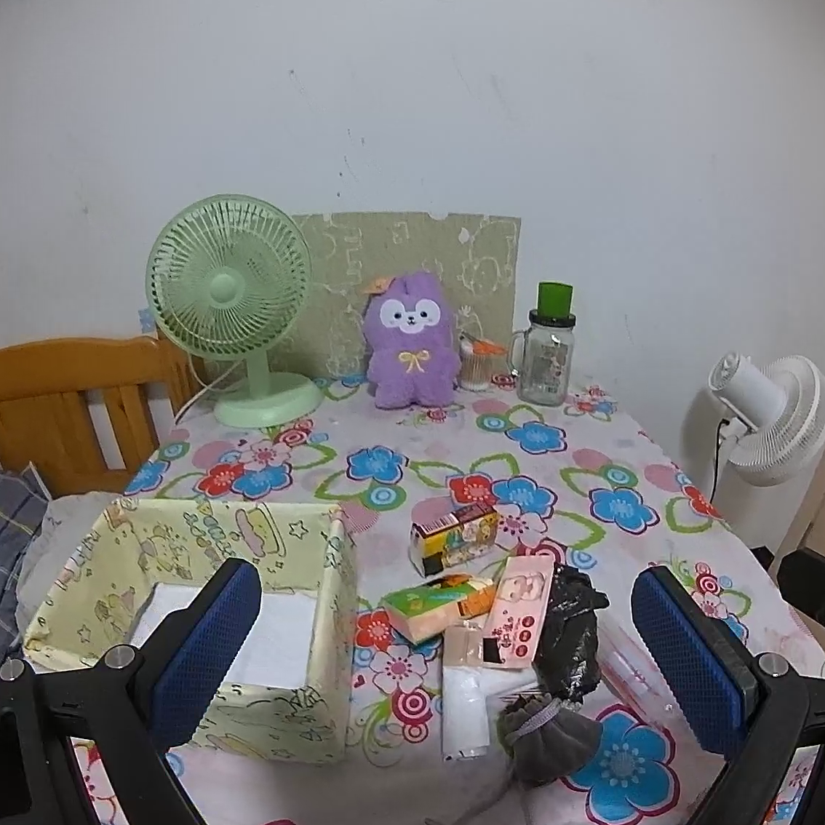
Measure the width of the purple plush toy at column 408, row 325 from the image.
12.8 cm
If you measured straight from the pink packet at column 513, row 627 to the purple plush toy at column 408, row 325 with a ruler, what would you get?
48.1 cm
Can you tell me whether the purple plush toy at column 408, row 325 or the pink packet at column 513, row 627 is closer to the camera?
the pink packet
